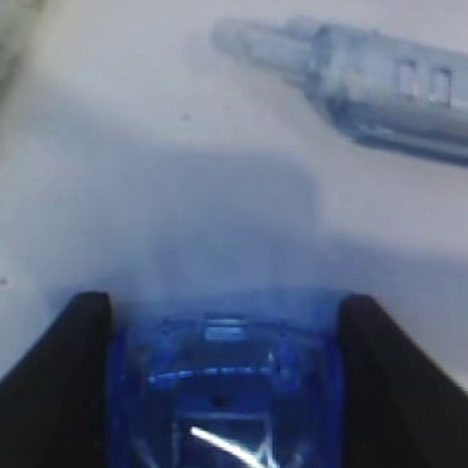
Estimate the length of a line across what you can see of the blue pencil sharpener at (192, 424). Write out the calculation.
Real size ≈ 3.3 cm
Endpoints: (105, 424), (341, 424)
Apparent size = 341 - 105 = 236 px
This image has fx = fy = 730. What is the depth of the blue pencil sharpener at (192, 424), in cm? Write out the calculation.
Distance from the camera = focal length * real size / apparent size = 730 * 3.3 / 236 = 10.2 cm
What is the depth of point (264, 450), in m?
0.10
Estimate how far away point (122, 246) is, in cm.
11.8
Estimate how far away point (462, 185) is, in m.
0.11
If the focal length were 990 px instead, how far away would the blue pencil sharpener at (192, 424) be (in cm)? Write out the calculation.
Distance from the camera = focal length * real size / apparent size = 990 * 3.3 / 236 = 13.8 cm
